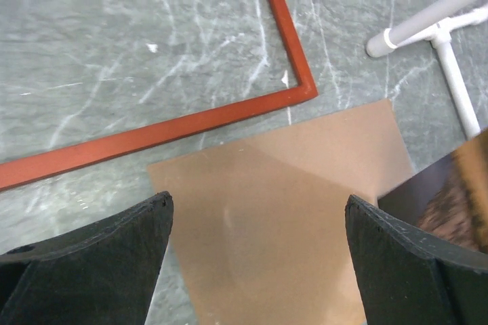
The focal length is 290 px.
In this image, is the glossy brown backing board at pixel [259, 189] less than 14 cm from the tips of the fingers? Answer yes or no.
No
